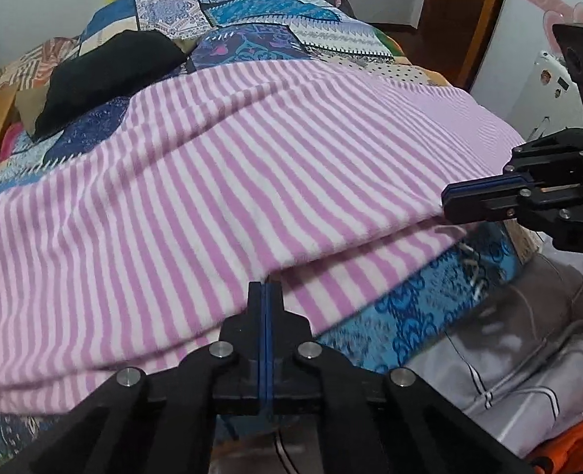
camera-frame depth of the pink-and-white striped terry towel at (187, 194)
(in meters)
0.193 m
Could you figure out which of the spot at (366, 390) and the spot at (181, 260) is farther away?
The spot at (181, 260)
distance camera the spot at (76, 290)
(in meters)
0.157 m
